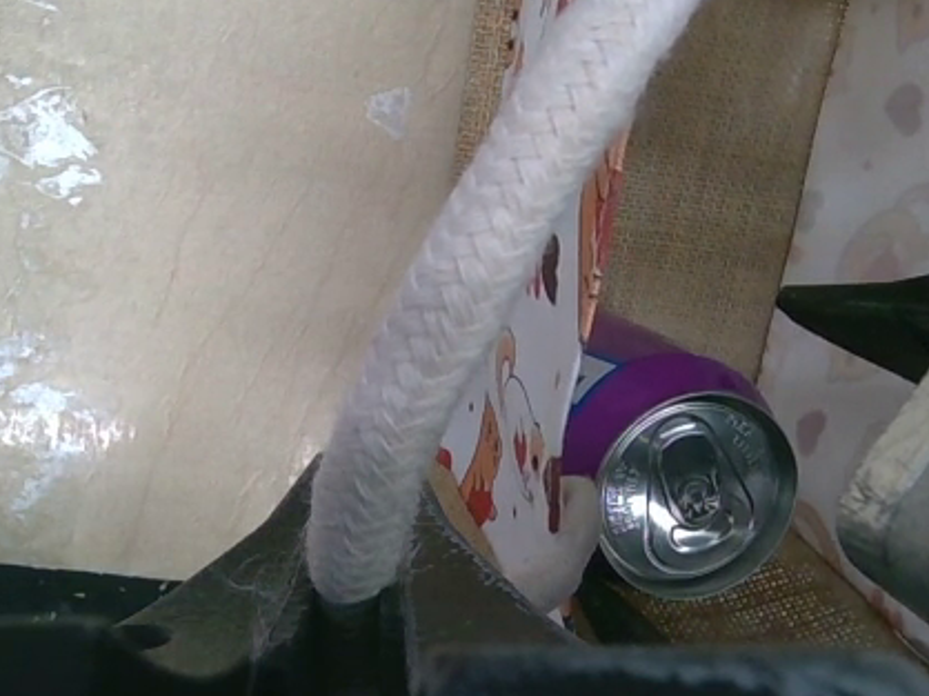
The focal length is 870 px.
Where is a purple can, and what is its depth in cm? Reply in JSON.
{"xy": [687, 456], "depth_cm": 20.5}
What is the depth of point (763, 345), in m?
0.328
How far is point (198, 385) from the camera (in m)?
0.303
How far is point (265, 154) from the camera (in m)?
0.291
